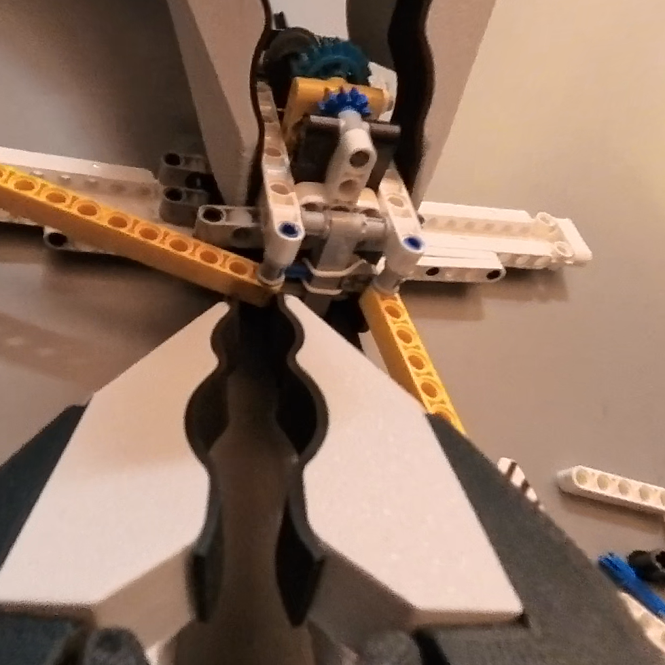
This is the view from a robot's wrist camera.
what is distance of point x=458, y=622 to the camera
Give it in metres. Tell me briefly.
Seen from the camera, point x=458, y=622 lies at a depth of 0.065 m.
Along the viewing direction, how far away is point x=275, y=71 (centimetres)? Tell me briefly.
In this image, the depth of point x=275, y=71 is roughly 17.2 cm.
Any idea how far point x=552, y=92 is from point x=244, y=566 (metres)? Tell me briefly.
The distance separating point x=552, y=92 and point x=244, y=566 is roughly 0.256 m.
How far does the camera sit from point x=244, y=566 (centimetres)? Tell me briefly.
Point x=244, y=566 is at a depth of 14.4 cm.
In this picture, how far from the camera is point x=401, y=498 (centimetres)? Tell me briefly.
From the lens, point x=401, y=498 is about 7.9 cm away.
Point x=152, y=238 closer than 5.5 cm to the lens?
No
